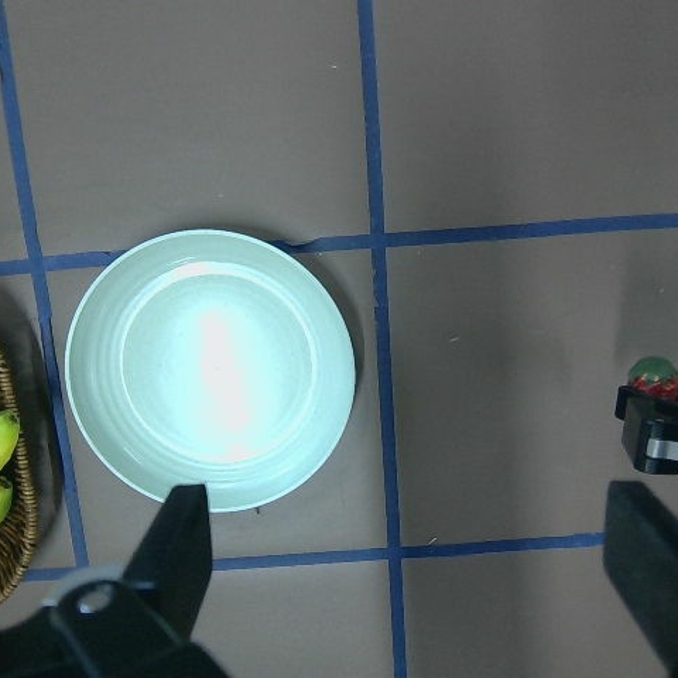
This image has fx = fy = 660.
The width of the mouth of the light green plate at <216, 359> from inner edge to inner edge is 185mm.
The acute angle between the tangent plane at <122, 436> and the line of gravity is 63°.
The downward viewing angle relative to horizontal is 78°.
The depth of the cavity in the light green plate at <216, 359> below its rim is 18mm.
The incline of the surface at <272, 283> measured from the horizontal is 25°.
